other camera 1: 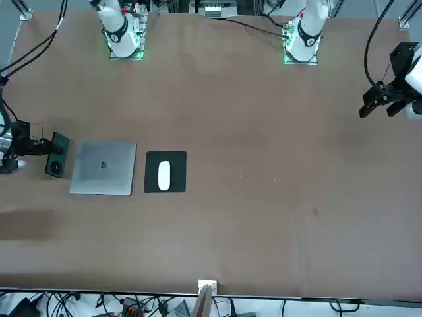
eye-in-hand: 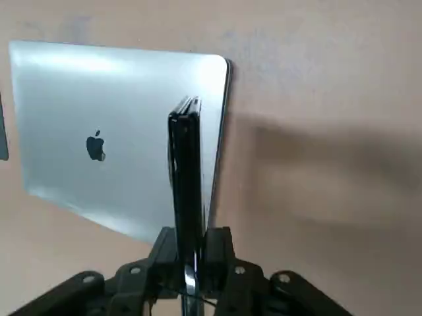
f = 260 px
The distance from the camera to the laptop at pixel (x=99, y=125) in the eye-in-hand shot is 0.286 metres.
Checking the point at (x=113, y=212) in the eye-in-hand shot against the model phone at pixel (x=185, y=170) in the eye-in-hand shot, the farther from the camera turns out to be the point at (x=113, y=212) in the eye-in-hand shot.
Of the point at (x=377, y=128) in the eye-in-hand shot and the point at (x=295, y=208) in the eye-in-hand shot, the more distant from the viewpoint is the point at (x=295, y=208) in the eye-in-hand shot.
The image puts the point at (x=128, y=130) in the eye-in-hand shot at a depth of 0.270 metres.
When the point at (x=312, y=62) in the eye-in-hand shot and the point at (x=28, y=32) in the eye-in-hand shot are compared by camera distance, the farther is the point at (x=28, y=32) in the eye-in-hand shot.
